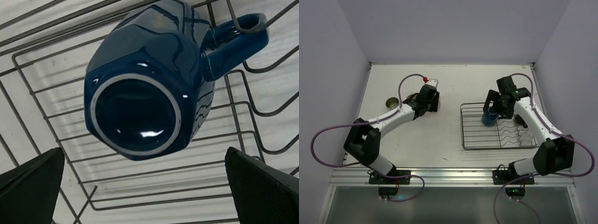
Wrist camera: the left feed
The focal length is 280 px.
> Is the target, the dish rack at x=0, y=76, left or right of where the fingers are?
Left
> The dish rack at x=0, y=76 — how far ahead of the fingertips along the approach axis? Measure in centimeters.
14.4 cm
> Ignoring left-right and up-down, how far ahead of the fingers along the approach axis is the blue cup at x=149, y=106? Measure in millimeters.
5 mm
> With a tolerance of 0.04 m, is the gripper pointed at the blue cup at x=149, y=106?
Yes
